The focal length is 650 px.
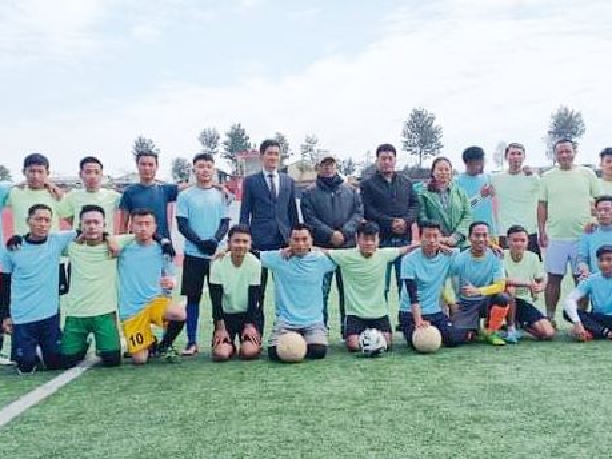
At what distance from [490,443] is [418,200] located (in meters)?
3.49

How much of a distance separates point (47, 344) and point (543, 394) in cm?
370

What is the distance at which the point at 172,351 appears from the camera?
5350 mm

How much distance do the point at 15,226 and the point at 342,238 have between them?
2820 mm

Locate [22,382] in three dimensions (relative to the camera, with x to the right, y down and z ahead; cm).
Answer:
(-207, 112, 477)

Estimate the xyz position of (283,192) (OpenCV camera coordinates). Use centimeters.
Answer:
(-21, -34, 600)

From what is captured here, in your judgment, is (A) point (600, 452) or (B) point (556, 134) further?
(B) point (556, 134)

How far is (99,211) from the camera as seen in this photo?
5.29 meters

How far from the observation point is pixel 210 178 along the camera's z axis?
5.85 metres

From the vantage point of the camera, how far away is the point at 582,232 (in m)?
6.31

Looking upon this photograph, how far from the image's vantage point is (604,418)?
3436mm

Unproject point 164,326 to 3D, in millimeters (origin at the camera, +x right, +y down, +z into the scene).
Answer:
(-1163, 796, 5381)

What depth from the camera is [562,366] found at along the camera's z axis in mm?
4669

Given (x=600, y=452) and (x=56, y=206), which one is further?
(x=56, y=206)

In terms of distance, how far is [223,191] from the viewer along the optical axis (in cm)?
602

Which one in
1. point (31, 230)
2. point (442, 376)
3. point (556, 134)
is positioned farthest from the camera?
point (556, 134)

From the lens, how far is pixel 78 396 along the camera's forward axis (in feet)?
13.9

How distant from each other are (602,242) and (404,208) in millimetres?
1808

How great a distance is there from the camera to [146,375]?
4838 millimetres

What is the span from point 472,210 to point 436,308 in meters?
1.36

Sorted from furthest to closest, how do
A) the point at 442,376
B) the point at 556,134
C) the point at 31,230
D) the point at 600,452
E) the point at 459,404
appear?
the point at 556,134 > the point at 31,230 > the point at 442,376 > the point at 459,404 > the point at 600,452

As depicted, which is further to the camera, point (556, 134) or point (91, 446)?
point (556, 134)

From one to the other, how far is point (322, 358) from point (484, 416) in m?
1.91
